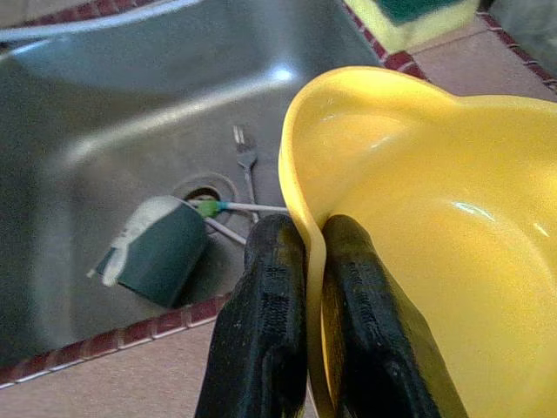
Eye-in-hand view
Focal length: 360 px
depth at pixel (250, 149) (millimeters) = 436
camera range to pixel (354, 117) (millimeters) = 120
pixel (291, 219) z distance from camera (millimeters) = 88
